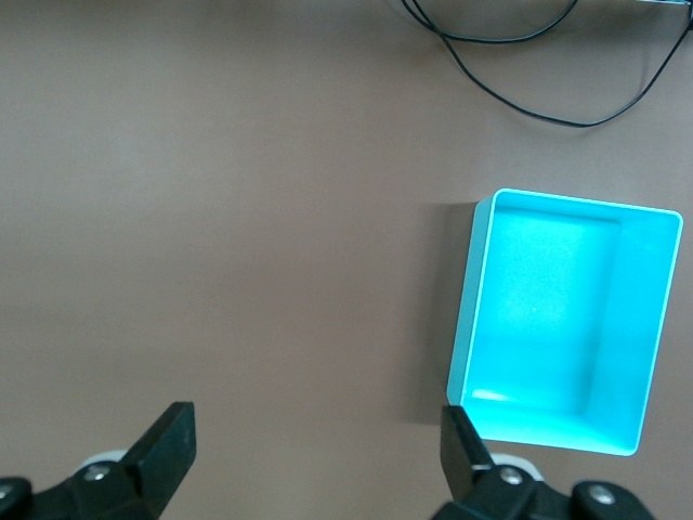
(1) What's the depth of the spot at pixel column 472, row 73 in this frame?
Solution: 596 millimetres
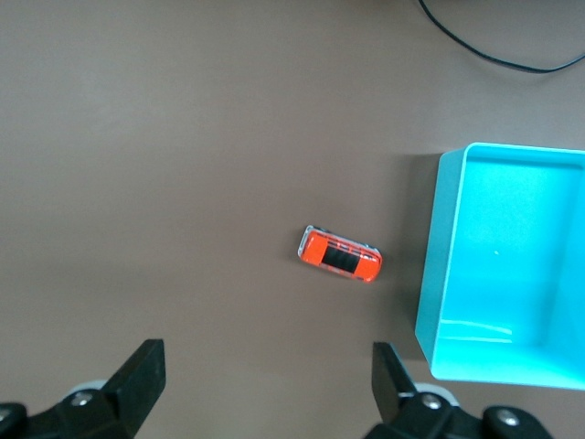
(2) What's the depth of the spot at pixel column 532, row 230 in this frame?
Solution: 549 millimetres
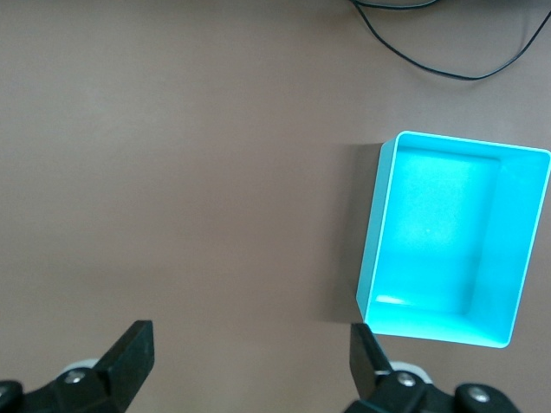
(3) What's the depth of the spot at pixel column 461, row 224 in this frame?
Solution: 611 millimetres
